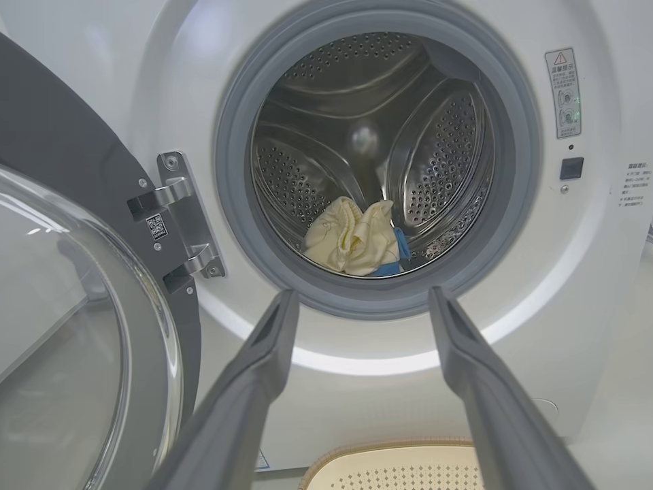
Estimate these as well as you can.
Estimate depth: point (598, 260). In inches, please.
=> 13.0 inches
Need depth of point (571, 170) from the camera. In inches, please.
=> 12.2 inches
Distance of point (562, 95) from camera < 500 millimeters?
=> Yes
